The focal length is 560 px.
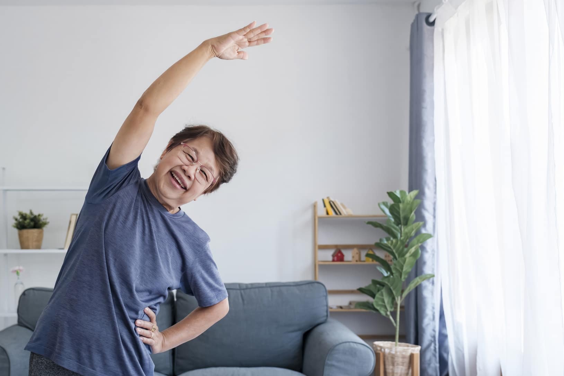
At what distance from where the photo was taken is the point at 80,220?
51.5 inches

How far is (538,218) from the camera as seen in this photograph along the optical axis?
6.55 feet

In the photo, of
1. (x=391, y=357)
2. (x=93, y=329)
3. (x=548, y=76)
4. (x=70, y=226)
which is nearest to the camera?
(x=93, y=329)

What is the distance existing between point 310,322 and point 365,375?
55cm

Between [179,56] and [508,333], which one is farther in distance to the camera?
[179,56]

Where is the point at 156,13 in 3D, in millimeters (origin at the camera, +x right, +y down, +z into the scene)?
(-905, -1262, 4079)

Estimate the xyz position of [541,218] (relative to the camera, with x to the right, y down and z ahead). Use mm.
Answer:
(930, 109, 1990)

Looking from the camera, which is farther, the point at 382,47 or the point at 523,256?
the point at 382,47

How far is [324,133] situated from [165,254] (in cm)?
286

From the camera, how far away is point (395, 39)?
408 centimetres

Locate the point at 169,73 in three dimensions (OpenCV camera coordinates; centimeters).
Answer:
(-24, -25, 121)

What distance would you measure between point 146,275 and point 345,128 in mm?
2964

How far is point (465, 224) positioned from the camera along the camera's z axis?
298 centimetres

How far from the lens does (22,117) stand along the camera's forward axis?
158 inches

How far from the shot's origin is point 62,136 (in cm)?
400

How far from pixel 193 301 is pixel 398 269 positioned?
3.87 feet

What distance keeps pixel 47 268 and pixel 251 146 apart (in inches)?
65.7

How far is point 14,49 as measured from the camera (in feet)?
13.3

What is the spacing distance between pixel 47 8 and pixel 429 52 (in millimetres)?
2697

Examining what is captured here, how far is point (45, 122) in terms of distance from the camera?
4.01m

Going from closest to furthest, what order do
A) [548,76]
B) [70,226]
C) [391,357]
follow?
[548,76], [391,357], [70,226]

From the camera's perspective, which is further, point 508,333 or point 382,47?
point 382,47

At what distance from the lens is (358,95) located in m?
4.06
